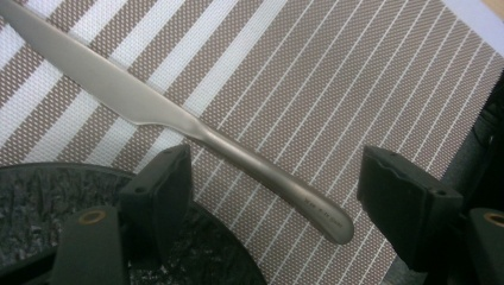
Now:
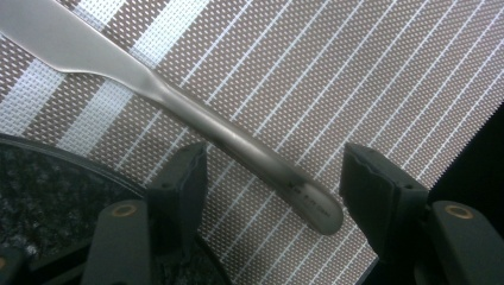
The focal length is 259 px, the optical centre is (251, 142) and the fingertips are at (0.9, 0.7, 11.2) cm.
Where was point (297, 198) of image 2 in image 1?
[313, 212]
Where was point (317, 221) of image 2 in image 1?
[332, 232]
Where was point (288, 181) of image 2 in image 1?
[304, 197]
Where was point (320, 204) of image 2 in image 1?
[332, 216]
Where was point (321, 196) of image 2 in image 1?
[333, 210]
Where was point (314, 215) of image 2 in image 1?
[329, 226]
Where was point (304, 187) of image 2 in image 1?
[318, 202]
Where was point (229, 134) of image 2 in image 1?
[255, 163]
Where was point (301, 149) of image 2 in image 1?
[313, 169]
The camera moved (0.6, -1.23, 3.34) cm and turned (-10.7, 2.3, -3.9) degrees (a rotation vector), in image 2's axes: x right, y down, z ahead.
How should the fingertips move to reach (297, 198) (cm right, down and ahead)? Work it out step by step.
Match in image 1: (313, 212)
Lens distortion: small
Corrected for the turn = (313, 212) rotated by (10.7, -2.3, 3.9) degrees = (297, 165)
Disparity in y = 165 - 198 = -33 px
Pixels from centre = 165 - 142 = 23 px
Depth = (focal length · move down - pixels from centre · move ahead) / disparity = (259 · (-1.23) - 23 · 3.34) / (-33) = (-318.57 - 76.82) / (-33) = -395.39 / (-33) = 12.0 cm
Right of the camera = (x - centre x) · depth / focal length = (297 - 251) · 12.0 / 259 = 2.1 cm
Down from the camera = (y - centre y) · depth / focal length = (198 - 142) · 12.0 / 259 = 2.6 cm
From the fingertips = (right, down, depth) - fingertips = (2.1, 2.6, 12.0) - (0.9, 0.7, 11.2) = (1.2, 1.9, 0.8) cm
Would closing now pinch that exact spot? no
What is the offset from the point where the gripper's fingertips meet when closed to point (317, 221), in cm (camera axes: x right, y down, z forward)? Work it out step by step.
Match in image 1: (332, 232)
Lens distortion: small
Corrected for the turn = (332, 232) rotated by (10.7, -2.3, 3.9) degrees = (313, 184)
Disparity in y = 184 - 221 = -37 px
Pixels from centre = 184 - 142 = 42 px
Depth = (focal length · move down - pixels from centre · move ahead) / disparity = (259 · (-1.23) - 42 · 3.34) / (-37) = (-318.57 - 140.28) / (-37) = -458.85 / (-37) = 12.4 cm
Right of the camera = (x - centre x) · depth / focal length = (317 - 251) · 12.4 / 259 = 3.2 cm
Down from the camera = (y - centre y) · depth / focal length = (221 - 142) · 12.4 / 259 = 3.8 cm
From the fingertips = (right, down, depth) - fingertips = (3.2, 3.8, 12.4) - (0.9, 0.7, 11.2) = (2.3, 3.1, 1.2) cm
Would closing now pinch that exact spot? no
